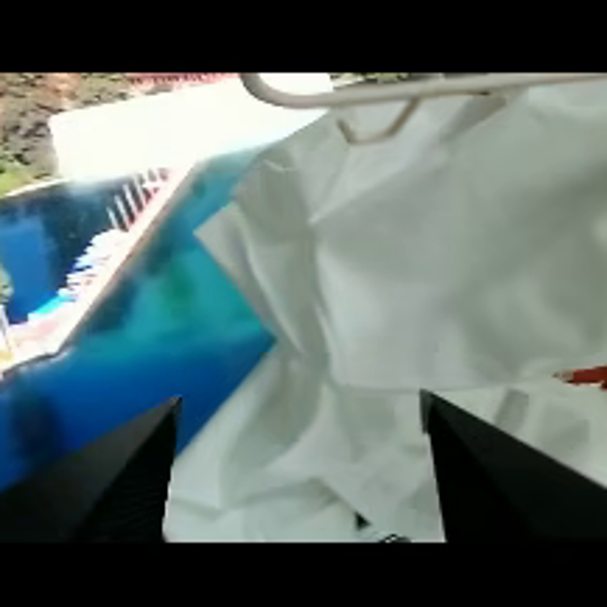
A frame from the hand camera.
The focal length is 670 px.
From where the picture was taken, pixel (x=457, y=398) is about 43.8 centimeters away.
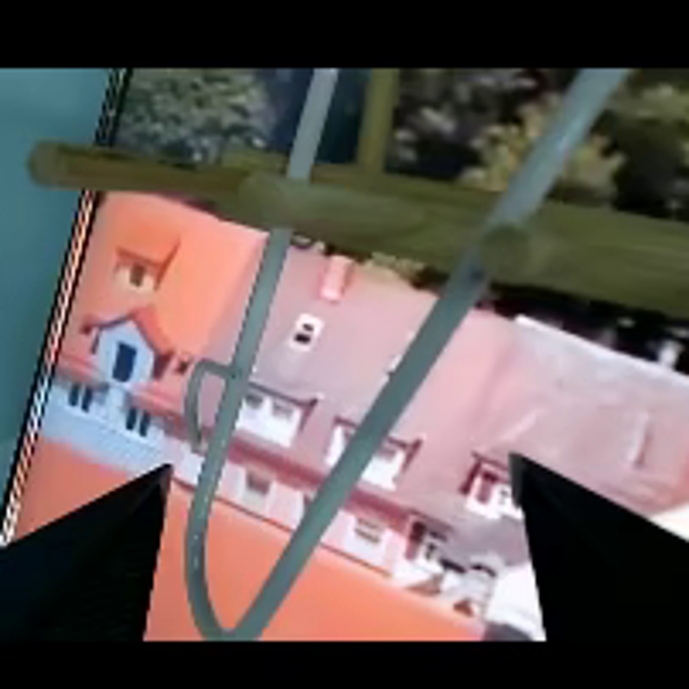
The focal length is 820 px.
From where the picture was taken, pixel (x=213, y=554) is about 24.9 centimeters away.
